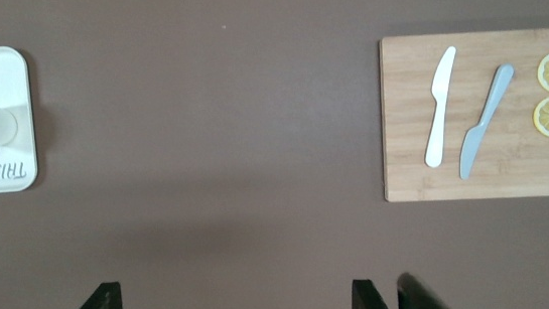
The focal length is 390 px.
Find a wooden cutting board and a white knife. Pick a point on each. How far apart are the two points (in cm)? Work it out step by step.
Wooden cutting board: at (520, 162), depth ≈ 55.6 cm
White knife: at (444, 69), depth ≈ 55.6 cm
Offset across the image ≈ 17.3 cm
Depth offset = 55.6 - 55.6 = 0.0 cm
Straight-line distance = sqrt(offset across the image^2 + depth offset^2) = sqrt(17.3^2 + 0.0^2) = 17.3 cm
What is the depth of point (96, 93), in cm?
59.1
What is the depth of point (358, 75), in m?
0.574
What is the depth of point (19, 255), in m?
0.602
